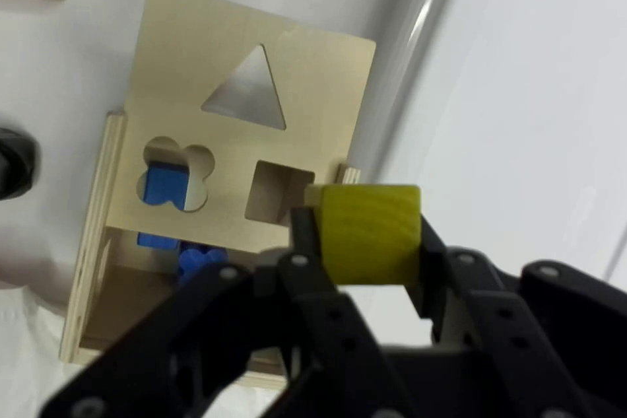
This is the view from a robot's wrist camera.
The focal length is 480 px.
- How wide is the yellow block, so I know how far to open the claw?
A) 0.049 metres B) 0.029 metres
- B)
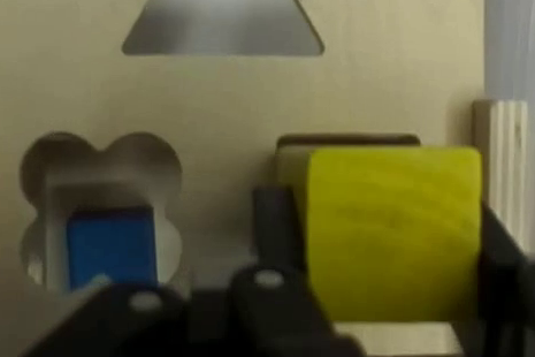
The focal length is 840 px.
- How wide is the block, so I know how far to open the claw?
A) 0.017 metres B) 0.030 metres
- B)
